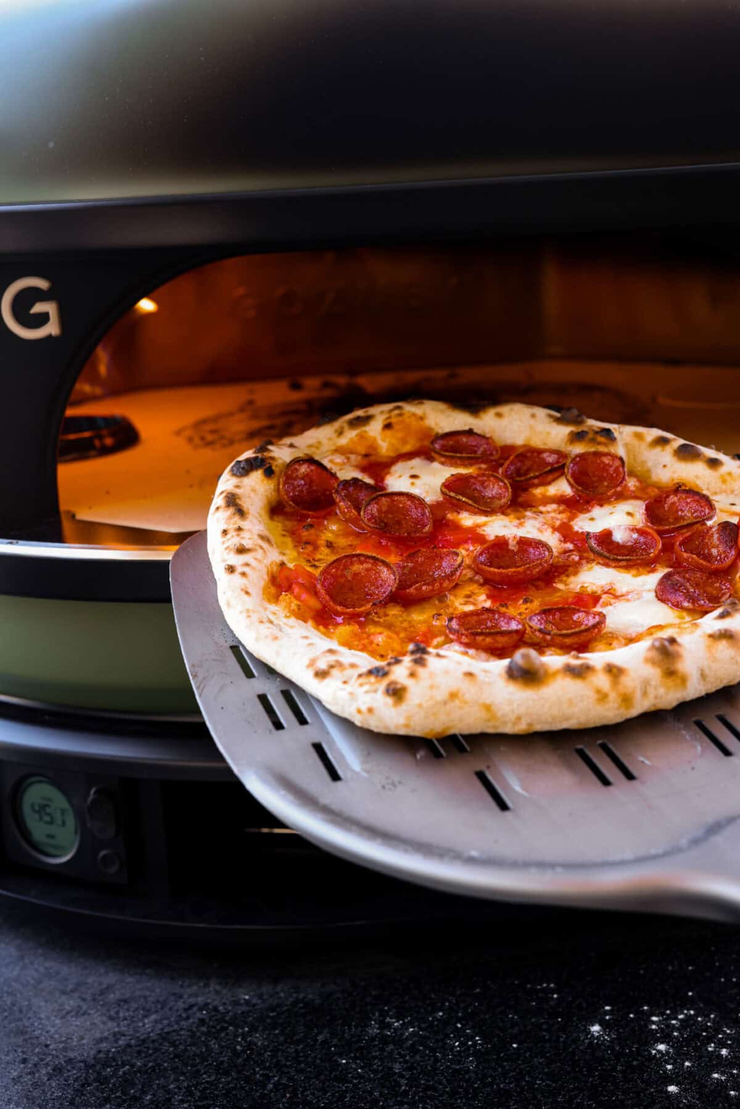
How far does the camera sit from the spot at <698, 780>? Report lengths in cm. 69.2 centimetres
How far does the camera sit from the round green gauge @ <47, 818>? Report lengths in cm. 100.1 centimetres
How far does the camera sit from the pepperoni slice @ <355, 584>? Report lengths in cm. 82.0 centimetres
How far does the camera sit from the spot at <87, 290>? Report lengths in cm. 90.9 centimetres
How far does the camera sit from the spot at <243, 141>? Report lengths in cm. 86.3 centimetres
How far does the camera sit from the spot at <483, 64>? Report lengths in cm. 85.5 centimetres
